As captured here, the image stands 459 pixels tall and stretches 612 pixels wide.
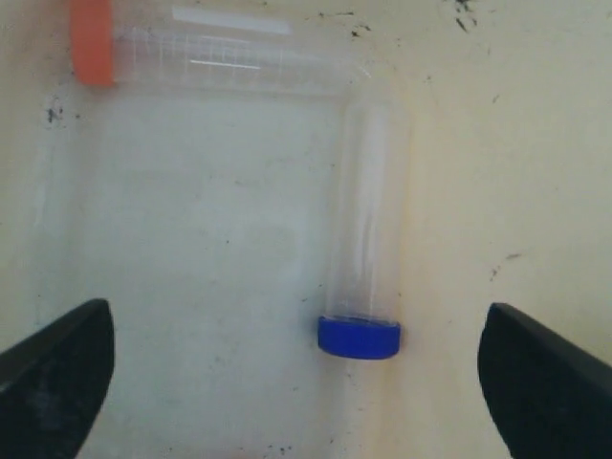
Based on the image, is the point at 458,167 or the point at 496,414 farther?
the point at 458,167

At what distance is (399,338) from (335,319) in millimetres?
27

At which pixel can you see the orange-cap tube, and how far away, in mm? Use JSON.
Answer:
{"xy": [220, 62], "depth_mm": 192}

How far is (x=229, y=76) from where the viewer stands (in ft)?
0.634

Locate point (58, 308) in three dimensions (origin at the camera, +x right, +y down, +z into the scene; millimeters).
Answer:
(-93, 37, 180)

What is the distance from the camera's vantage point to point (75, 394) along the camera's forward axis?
3.17 inches

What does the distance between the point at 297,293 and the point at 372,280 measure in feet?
0.114

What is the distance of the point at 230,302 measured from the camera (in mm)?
198

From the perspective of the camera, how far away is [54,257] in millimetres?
179

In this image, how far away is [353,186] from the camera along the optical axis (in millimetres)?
210

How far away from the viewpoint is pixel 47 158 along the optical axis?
0.177m

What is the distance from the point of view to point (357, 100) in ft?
0.679

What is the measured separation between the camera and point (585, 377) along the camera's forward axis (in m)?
0.083

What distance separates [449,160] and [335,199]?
2.00 inches

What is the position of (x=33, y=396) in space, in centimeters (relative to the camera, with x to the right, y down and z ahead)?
(-4.3, 3.0, 7.6)

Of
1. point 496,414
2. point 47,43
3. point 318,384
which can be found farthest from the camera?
point 318,384

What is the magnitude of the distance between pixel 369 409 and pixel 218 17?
0.181 metres

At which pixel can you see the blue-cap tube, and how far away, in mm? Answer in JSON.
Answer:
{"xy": [368, 229], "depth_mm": 212}

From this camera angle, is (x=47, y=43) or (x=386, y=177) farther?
(x=386, y=177)
